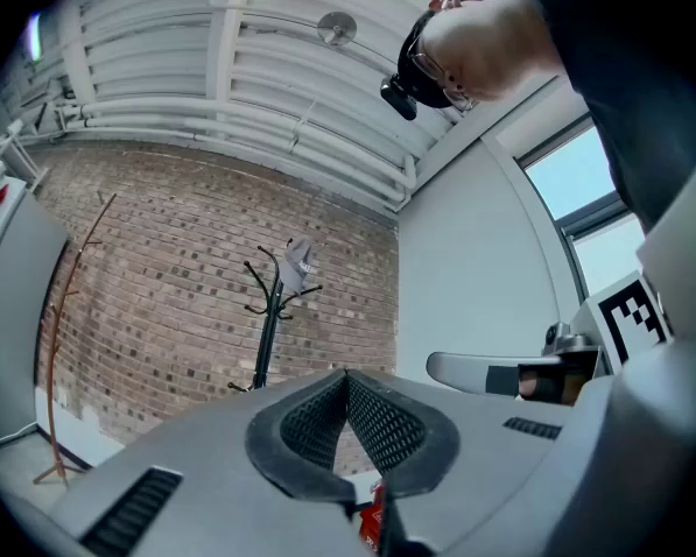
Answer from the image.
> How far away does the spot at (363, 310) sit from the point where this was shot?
1.26 m.
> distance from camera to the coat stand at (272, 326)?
0.70 m.
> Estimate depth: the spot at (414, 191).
1.57 m.
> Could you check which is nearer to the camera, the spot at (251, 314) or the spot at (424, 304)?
The spot at (251, 314).
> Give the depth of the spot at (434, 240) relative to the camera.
1.33 m.
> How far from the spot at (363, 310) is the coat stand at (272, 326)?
0.71 m.
